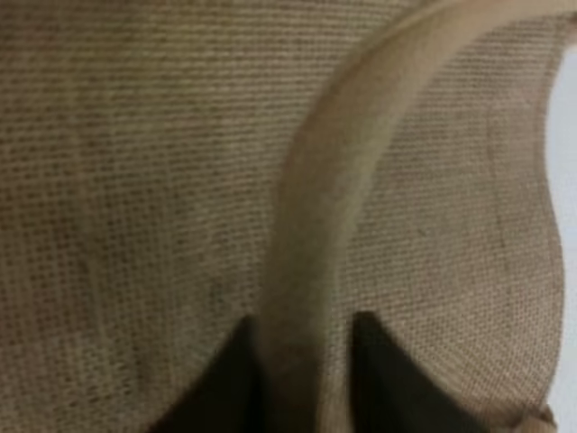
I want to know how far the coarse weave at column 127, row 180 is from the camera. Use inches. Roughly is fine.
5 in
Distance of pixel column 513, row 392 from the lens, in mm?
193 mm
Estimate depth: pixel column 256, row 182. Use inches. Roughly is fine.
6 in
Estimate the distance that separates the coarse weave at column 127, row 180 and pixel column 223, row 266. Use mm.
32 mm
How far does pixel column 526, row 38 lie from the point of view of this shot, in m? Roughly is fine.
0.18 m
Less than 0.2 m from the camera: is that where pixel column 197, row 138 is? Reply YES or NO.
YES
